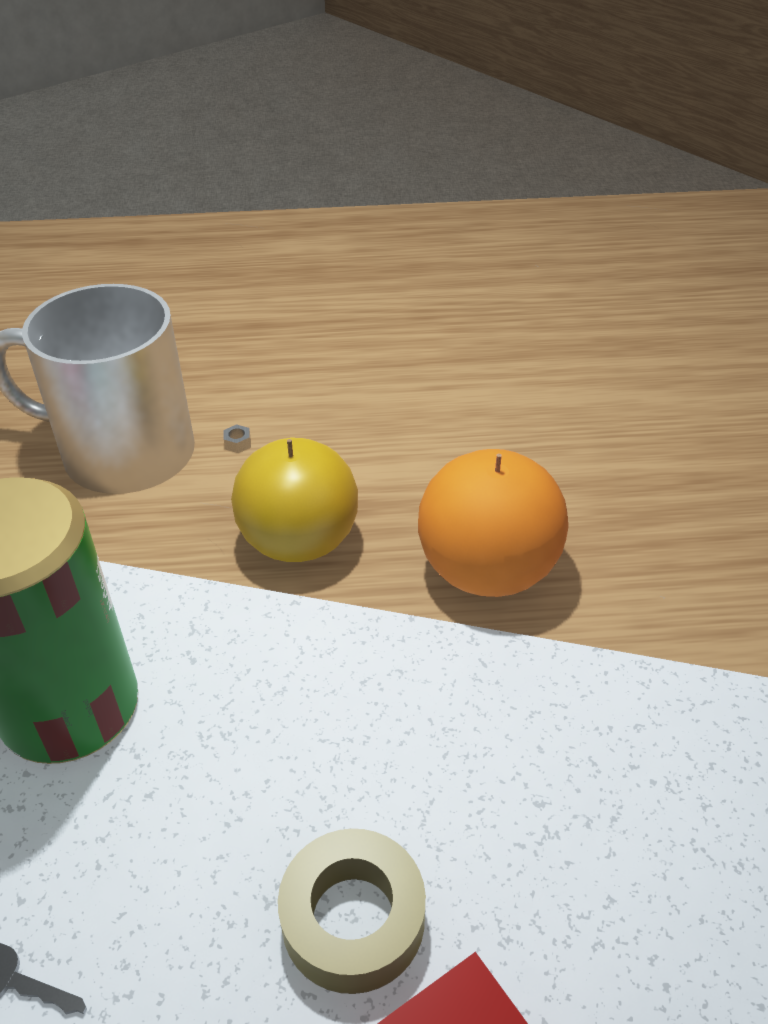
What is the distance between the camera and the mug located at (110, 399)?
51.8 cm

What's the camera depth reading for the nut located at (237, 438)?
60.1 cm

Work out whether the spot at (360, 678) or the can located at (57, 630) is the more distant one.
The spot at (360, 678)

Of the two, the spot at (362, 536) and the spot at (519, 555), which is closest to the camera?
The spot at (519, 555)

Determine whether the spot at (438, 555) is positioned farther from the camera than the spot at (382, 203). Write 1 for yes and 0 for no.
0

